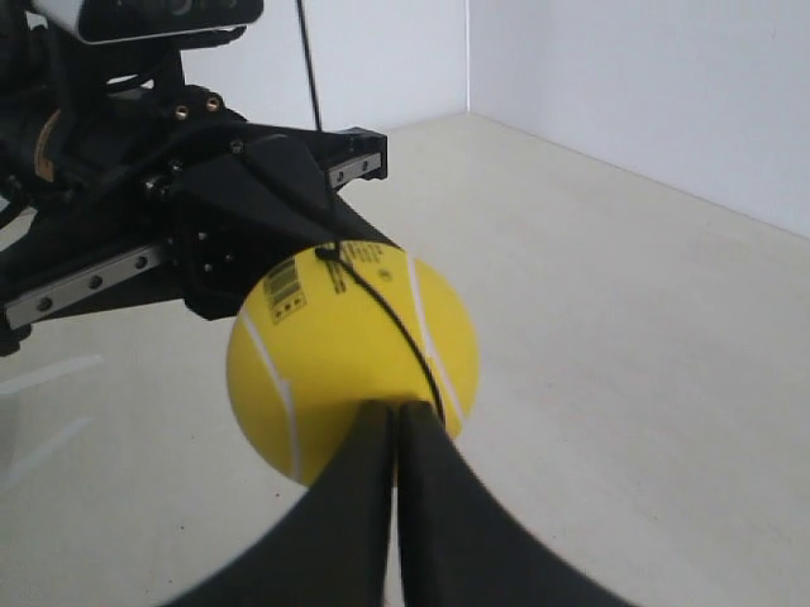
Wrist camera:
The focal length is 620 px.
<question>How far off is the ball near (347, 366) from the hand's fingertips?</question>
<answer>About 0.019 metres.</answer>
